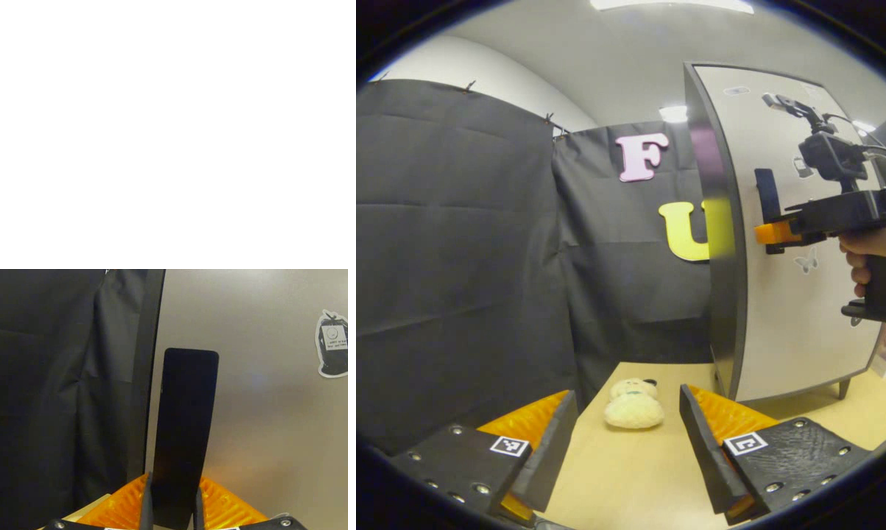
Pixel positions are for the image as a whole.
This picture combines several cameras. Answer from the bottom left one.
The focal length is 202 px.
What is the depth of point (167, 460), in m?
0.121
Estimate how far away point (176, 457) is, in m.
0.120
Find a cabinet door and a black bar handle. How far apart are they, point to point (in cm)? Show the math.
Cabinet door: pixel (273, 406), depth ≈ 13.7 cm
Black bar handle: pixel (187, 419), depth ≈ 11.8 cm
Offset across the image ≈ 6.7 cm
Depth offset = 13.7 − 11.8 = 1.9 cm
Straight-line distance = √(offset across the image² + depth offset²) = √(6.7² + 1.9²) = 7.0 cm
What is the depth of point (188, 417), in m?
0.118
